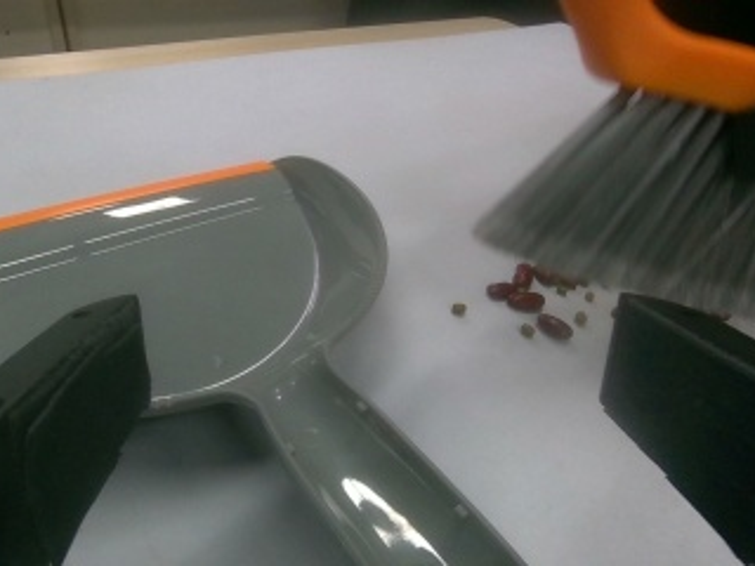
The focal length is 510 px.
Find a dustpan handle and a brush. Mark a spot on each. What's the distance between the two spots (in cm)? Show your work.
Dustpan handle: pixel (402, 517), depth ≈ 11.3 cm
Brush: pixel (666, 208), depth ≈ 15.3 cm
Gap across the image ≈ 11.4 cm
Depth gap = 15.3 − 11.3 = 4.0 cm
Distance = √(gap across the image² + depth gap²) = √(11.4² + 4.0²) = 12.1 cm
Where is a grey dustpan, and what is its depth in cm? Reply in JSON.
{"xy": [244, 253], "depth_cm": 22.3}
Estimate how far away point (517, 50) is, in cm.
51.9
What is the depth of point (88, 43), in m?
1.324
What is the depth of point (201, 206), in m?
0.243
